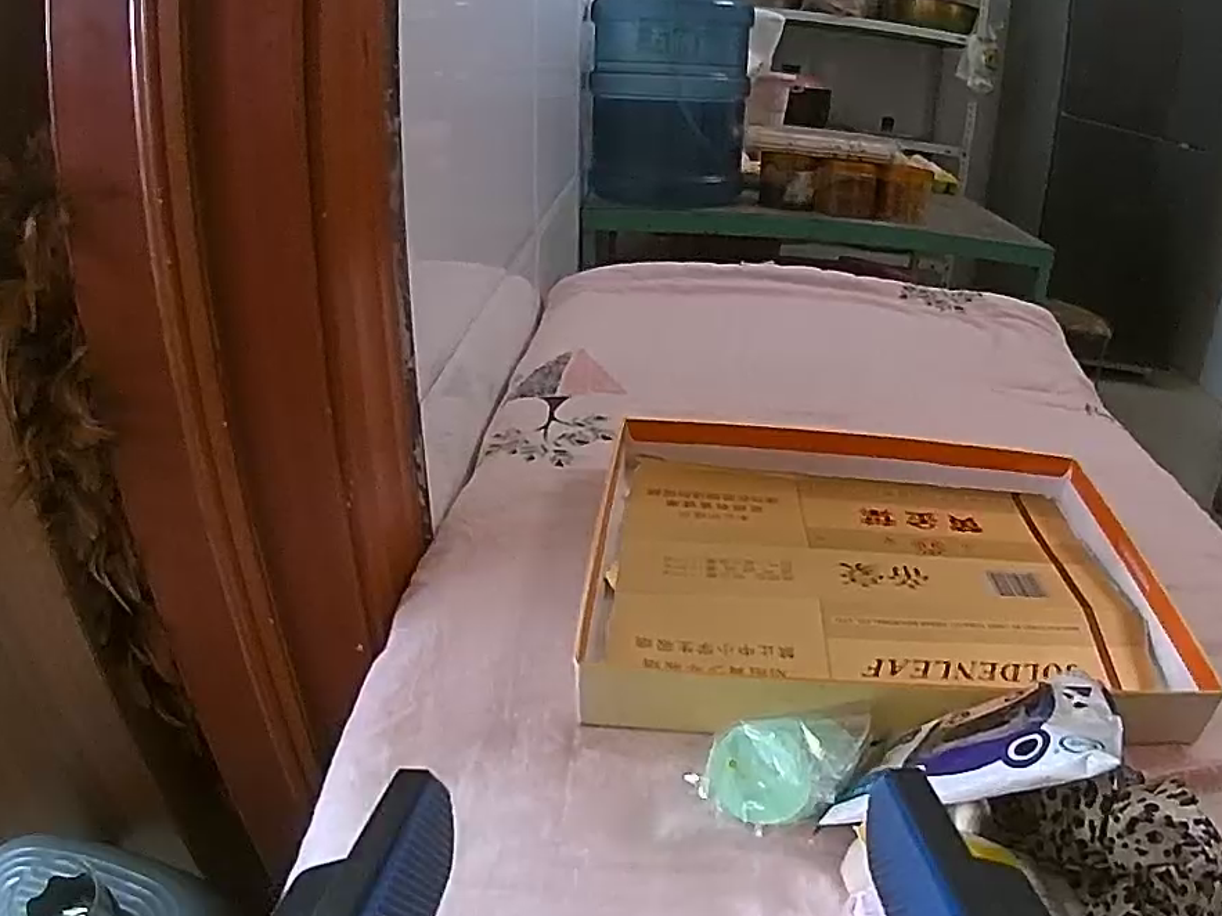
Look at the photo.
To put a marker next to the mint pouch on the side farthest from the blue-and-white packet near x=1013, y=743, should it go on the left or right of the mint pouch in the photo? left
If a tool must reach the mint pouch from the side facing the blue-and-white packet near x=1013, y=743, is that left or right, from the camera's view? right
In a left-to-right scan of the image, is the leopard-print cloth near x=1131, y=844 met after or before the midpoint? after
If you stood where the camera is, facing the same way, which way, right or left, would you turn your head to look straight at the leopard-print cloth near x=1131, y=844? right
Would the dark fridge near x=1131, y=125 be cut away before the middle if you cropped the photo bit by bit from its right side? yes
